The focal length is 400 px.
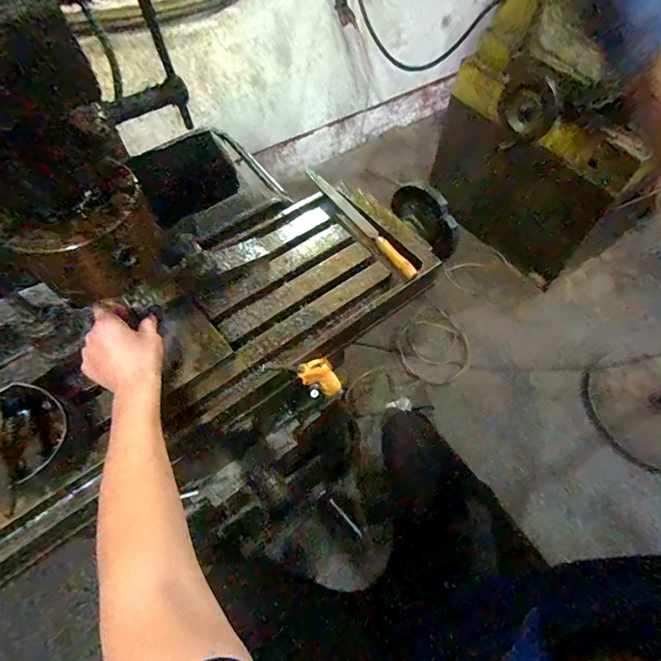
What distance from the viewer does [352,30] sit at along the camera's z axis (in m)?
1.61

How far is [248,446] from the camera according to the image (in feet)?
2.07

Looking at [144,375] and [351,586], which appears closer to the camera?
[144,375]

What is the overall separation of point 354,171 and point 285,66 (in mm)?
678

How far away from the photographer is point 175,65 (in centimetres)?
140.5

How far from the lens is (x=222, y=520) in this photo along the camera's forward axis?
0.58 m

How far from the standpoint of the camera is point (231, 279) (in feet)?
1.85

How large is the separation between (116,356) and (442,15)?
227.4 cm

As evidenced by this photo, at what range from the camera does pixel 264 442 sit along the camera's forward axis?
0.64 m

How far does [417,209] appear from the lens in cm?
70.4

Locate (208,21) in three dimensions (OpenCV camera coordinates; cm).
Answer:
(-40.7, -103.2, 136.9)

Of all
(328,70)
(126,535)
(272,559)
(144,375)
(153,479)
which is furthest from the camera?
(328,70)

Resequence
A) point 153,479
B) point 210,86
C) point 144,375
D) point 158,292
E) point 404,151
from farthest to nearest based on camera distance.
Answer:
1. point 404,151
2. point 210,86
3. point 158,292
4. point 144,375
5. point 153,479

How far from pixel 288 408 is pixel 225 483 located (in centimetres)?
14.8

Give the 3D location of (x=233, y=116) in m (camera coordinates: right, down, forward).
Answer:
(-0.391, -0.864, 1.640)

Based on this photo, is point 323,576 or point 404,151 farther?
point 404,151

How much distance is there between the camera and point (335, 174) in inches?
86.43

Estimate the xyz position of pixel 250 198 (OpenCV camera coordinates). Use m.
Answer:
(-0.129, -0.213, 0.654)

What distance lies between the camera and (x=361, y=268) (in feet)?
1.98

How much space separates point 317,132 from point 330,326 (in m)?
1.69

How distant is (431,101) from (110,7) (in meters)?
1.63

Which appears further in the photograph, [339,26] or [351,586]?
[339,26]

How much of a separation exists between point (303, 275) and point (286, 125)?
59.10 inches
